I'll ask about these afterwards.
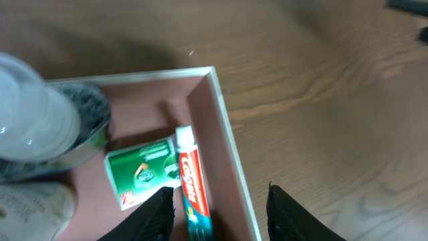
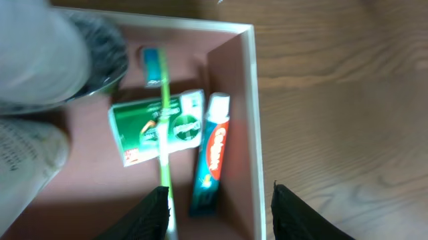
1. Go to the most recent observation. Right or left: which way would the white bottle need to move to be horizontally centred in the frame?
Right
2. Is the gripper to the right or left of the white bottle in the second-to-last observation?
Right
